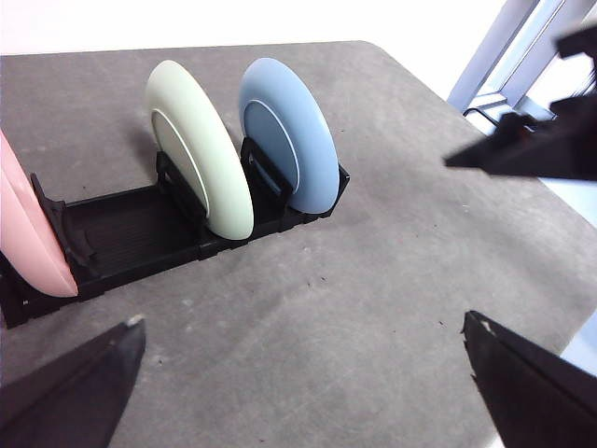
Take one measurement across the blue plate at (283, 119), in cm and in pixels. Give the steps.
Physical size ~ 18.2 cm
Edges: (248, 67), (334, 202)
Size in pixels = sqrt((334 - 248)**2 + (202 - 67)**2) = 160 px
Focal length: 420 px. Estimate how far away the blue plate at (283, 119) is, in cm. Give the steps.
Depth = focal length * physical size / size in pixels = 420 * 18.2 / 160 = 47.8 cm
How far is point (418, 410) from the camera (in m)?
0.46
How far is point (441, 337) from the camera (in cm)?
53.9
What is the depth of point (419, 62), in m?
1.39
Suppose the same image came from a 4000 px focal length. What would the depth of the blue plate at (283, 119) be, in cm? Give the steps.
Depth = focal length * physical size / size in pixels = 4000 * 18.2 / 160 = 455.0 cm
